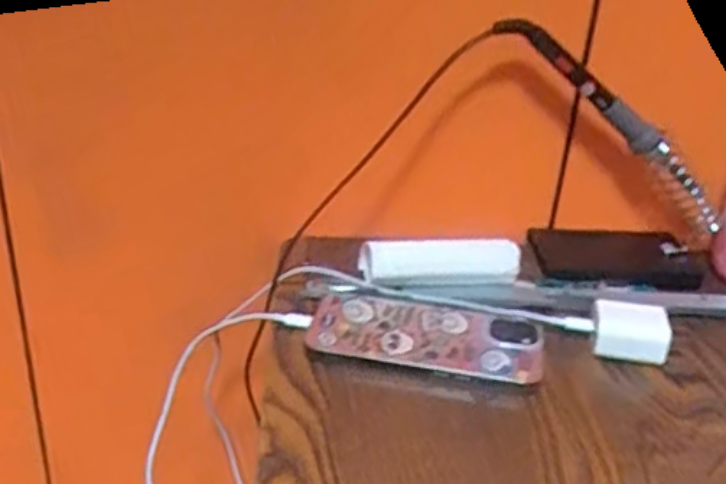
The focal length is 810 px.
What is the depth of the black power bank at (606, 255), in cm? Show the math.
Edges: (531, 248), (706, 263)
True span parallel to the image plane ≈ 12.7 cm
Span in the image = √((706 - 531)² + (263 - 248)²) = 176 px
Distance from the camera = focal length · true span / span in the image = 810 · 12.7 / 176 = 58.4 cm
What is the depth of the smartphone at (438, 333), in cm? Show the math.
Edges: (312, 317), (543, 355)
True span parallel to the image plane ≈ 14.5 cm
Span in the image = √((543 - 312)² + (355 - 317)²) = 234 px
Distance from the camera = focal length · true span / span in the image = 810 · 14.5 / 234 = 50.2 cm
